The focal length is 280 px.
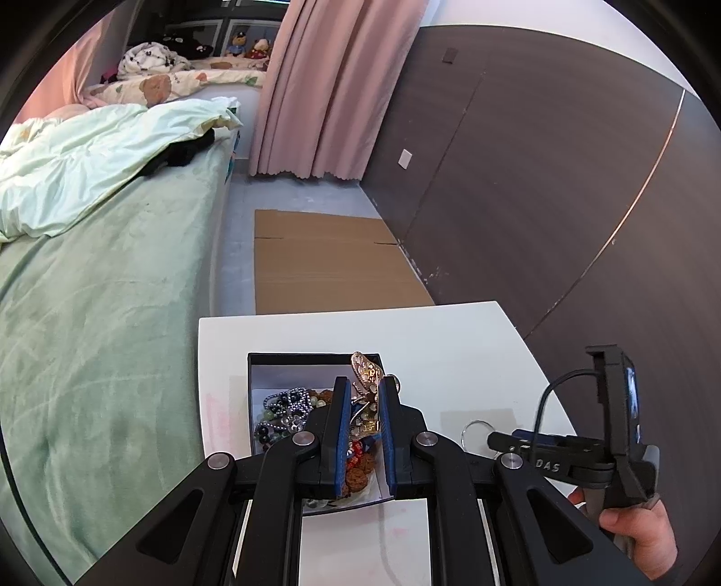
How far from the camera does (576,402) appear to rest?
0.549 m

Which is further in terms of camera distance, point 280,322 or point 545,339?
point 545,339

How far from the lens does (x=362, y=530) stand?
0.171 m

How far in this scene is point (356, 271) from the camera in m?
1.094

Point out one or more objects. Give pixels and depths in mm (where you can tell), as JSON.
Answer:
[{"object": "green cover", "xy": [90, 293]}, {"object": "pink curtain", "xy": [334, 81], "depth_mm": 1034}, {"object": "dark panelled wall", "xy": [541, 180], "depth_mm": 615}, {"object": "bangle", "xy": [478, 431]}, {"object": "white table", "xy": [451, 334], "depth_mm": 351}, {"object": "gold butterfly-shaped ornament", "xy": [367, 372], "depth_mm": 133}]

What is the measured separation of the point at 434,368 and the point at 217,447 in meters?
0.238

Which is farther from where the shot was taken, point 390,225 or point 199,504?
point 390,225

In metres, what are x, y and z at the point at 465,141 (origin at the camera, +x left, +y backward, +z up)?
(-0.390, -0.855, 0.652)

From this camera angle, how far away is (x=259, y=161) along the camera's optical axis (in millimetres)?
1279

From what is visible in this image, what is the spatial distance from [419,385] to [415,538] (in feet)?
0.524

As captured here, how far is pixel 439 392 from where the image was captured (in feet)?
0.938

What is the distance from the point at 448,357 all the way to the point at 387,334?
81 millimetres

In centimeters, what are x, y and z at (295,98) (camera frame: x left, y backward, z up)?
(34.0, -106.4, 108.6)

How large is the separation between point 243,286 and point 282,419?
0.780 meters

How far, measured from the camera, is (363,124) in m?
1.285

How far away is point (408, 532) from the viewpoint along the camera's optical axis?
177mm

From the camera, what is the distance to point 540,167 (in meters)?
0.604

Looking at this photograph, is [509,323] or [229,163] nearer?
[509,323]
